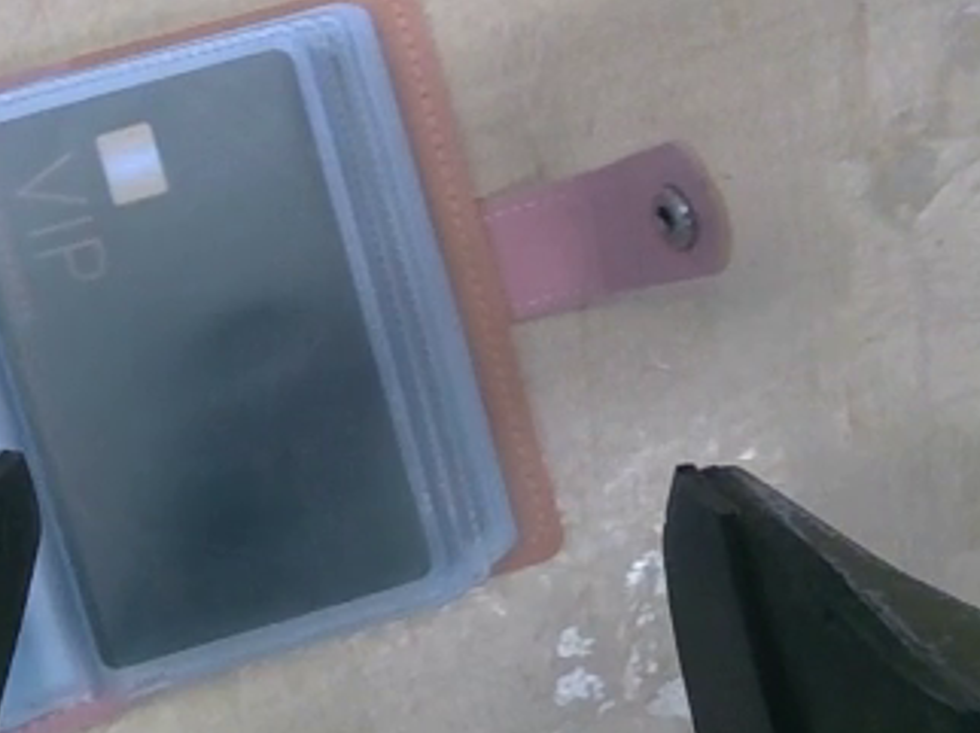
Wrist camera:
Q1. With the gripper opened to 10 centimeters, will the dark grey credit card located at (150,205) fit between the fingers? (Y/N)
A1. Y.

Q2. Looking at this picture, how long is the dark grey credit card located at (150,205)? Round it.
A2. 8 centimeters.

Q3. Please tell me the depth of the dark grey credit card located at (150,205) as seen from the camera. Round it.
A3. 20 centimeters.

